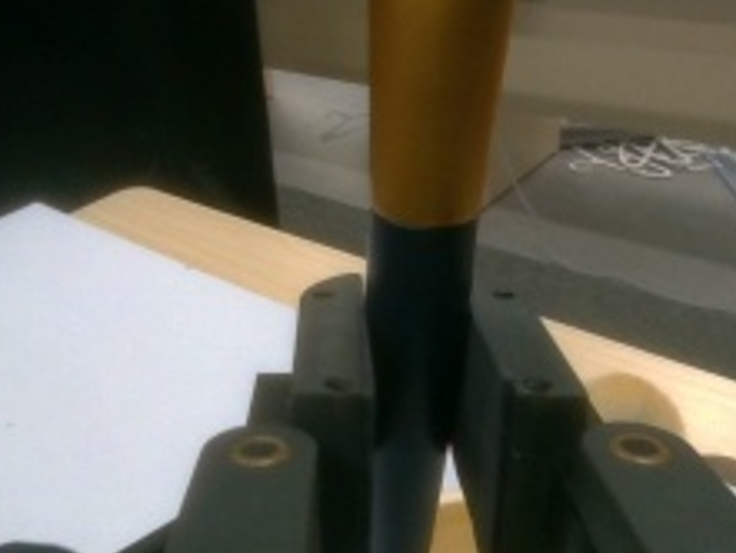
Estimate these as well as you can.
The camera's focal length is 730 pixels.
1. What's the camera's distance to the spot at pixel (278, 164)?
About 91.3 inches
2. how far away is the spot at pixel (278, 164) from the spot at pixel (198, 251)
About 71.4 inches
3. Figure out whether the spot at pixel (198, 251) or the spot at pixel (634, 114) is nearer the camera.
The spot at pixel (198, 251)
4. Estimate the camera's range to the spot at pixel (541, 351).
About 3.3 inches
